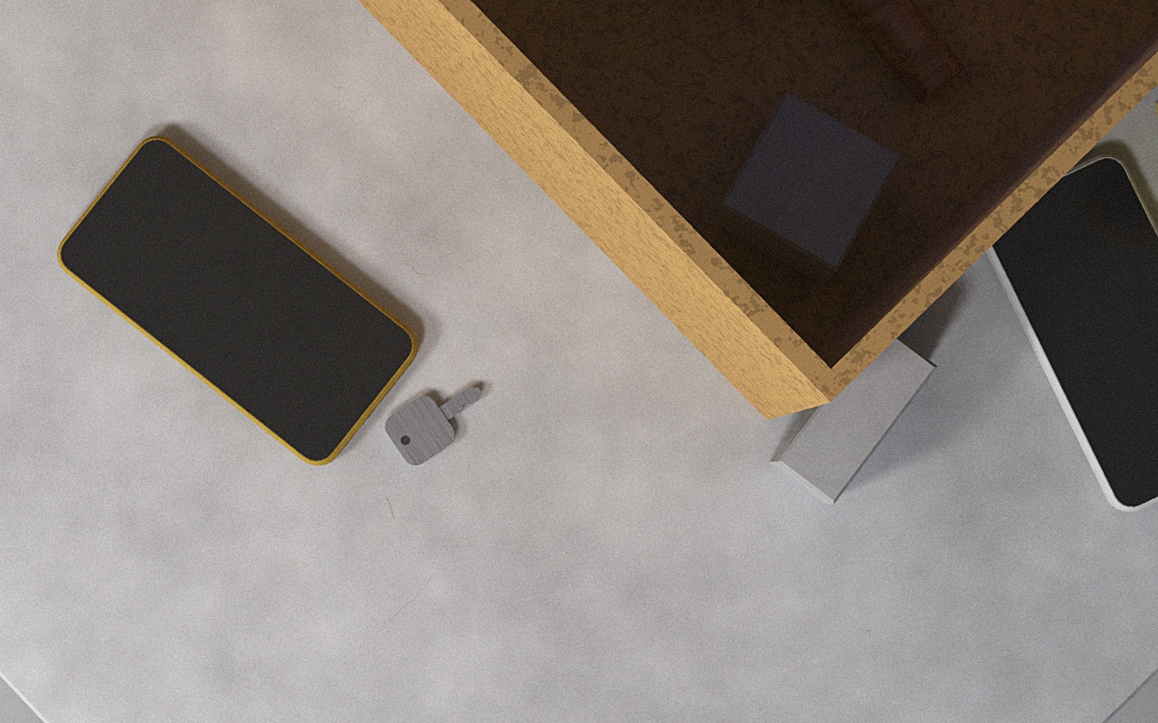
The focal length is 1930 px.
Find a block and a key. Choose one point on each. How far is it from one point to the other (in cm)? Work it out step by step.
Block: pixel (806, 188), depth ≈ 76.4 cm
Key: pixel (427, 426), depth ≈ 81.2 cm
Gap in the image plane ≈ 18.1 cm
Depth gap = 81.2 - 76.4 = 4.8 cm
Total distance = √(gap in the image plane² + depth gap²) = √(18.1² + 4.8²) = 18.7 cm
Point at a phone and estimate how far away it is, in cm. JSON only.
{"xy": [1094, 317], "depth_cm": 80.8}
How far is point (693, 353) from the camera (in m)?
0.817
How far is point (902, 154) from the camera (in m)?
0.818
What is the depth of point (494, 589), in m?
0.812
